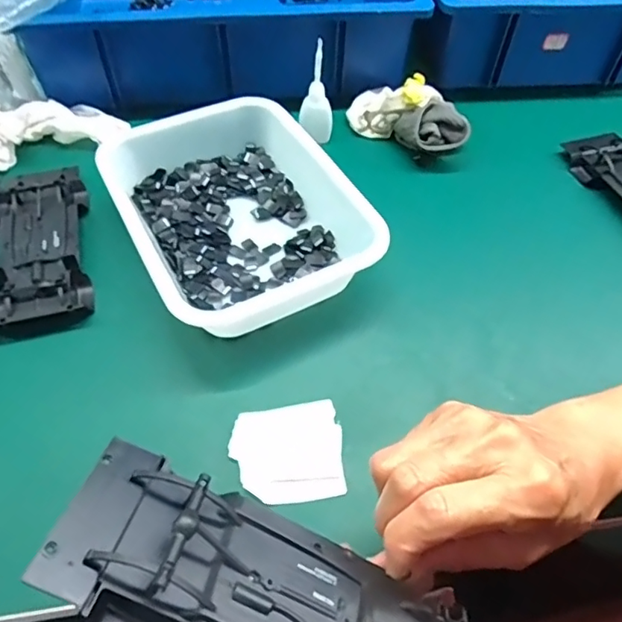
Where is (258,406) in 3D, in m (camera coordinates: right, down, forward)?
(-0.040, 0.073, 0.414)

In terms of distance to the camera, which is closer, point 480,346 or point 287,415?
point 287,415

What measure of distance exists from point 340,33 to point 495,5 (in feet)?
0.537

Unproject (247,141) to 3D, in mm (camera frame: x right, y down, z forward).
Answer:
(-66, -175, 560)

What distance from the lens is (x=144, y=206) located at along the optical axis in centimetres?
50.9

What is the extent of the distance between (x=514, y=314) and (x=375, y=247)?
0.496 feet

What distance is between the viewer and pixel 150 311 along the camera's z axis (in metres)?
0.460

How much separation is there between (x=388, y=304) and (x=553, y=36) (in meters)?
0.402

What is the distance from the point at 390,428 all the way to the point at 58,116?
1.566 feet

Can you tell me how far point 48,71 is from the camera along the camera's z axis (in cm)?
59.0

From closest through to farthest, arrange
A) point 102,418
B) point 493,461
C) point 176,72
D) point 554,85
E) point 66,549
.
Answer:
point 66,549, point 493,461, point 102,418, point 176,72, point 554,85

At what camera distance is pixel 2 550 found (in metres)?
0.350

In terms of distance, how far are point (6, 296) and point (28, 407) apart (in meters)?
0.096

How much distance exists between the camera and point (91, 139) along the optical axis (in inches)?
22.71

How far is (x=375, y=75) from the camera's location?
647 mm

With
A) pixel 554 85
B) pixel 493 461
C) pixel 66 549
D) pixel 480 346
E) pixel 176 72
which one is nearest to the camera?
pixel 66 549

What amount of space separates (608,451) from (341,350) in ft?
0.670

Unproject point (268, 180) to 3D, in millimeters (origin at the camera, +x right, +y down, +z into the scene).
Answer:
(-43, -130, 545)

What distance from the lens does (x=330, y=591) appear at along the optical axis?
0.245 m

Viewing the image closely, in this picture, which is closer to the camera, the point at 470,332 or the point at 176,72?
the point at 470,332

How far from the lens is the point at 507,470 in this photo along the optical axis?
24.7cm

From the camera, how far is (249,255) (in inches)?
19.66

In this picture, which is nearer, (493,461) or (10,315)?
(493,461)
